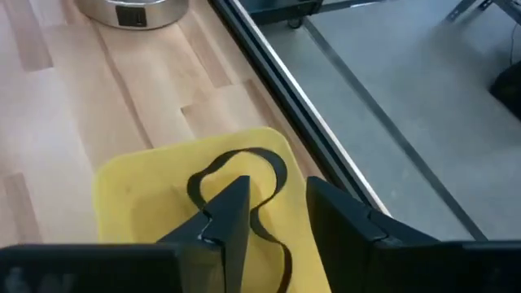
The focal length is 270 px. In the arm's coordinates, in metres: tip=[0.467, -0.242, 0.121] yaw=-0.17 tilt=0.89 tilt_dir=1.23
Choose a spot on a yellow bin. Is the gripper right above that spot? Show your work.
Yellow bin: pixel (143, 206)
Spot straight below the gripper: (240, 242)
Error right in the picture ≈ -0.079 m
Error up in the picture ≈ 0.023 m
Picture right, in the arm's axes = (cos(yaw), sin(yaw)) = (cos(-0.17), sin(-0.17)) = (0.986, -0.169)
Picture up, in the arm's axes = (-sin(yaw), cos(yaw)) = (0.169, 0.986)
Move = error right * picture right + error up * picture up = -0.079 * (0.986, -0.169) + 0.023 * (0.169, 0.986) = (-0.074, 0.036) m
Target = tip + move = (0.467, -0.242) + (-0.074, 0.036) = (0.393, -0.206) m
Length of the move = sqrt((-0.074)^2 + 0.036^2) = 0.082 m
Lined up (within 0.02 m)? 0.082 >= 0.02, so no
